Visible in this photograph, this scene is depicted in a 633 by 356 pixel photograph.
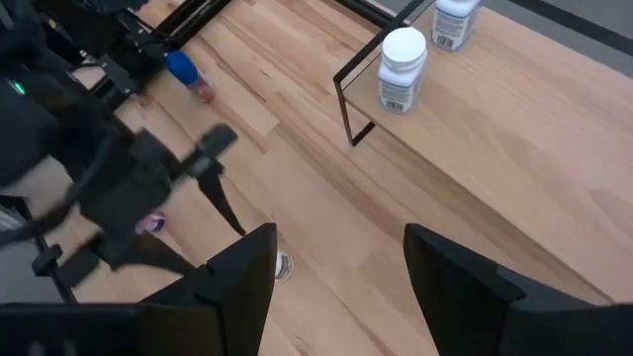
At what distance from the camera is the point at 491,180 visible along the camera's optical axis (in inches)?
12.62

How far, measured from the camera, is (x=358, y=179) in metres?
0.51

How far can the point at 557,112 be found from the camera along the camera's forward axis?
0.33 metres

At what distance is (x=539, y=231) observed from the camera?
11.73 inches

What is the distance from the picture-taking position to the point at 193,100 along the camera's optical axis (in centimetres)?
63.1

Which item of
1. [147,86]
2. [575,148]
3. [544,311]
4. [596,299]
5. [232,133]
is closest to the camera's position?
[544,311]

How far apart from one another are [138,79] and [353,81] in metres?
0.50

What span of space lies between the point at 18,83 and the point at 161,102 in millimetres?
495

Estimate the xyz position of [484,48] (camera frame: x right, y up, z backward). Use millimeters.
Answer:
(196, 152, -365)

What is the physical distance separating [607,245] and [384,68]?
0.26 m

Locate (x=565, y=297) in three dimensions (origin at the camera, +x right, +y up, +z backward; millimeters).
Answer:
(48, -22, -60)

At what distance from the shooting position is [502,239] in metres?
0.44

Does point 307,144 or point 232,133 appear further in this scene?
point 307,144

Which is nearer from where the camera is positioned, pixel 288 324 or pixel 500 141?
pixel 500 141

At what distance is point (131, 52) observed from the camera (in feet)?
2.05

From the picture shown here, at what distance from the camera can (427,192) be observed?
477mm

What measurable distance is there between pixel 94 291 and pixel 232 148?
34.1 centimetres

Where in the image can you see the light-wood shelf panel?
(514, 139)
